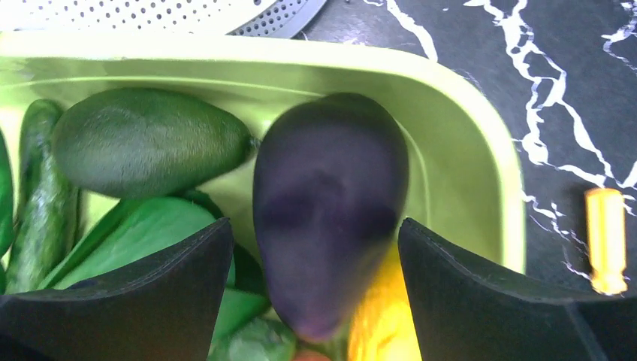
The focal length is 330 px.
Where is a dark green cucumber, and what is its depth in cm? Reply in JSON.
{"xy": [45, 227], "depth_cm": 18.5}
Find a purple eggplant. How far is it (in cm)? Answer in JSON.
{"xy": [333, 165], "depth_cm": 13.1}
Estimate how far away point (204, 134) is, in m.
0.159
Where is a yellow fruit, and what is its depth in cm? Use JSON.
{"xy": [383, 341], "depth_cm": 17.8}
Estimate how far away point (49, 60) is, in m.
0.124
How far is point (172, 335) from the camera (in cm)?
8.8
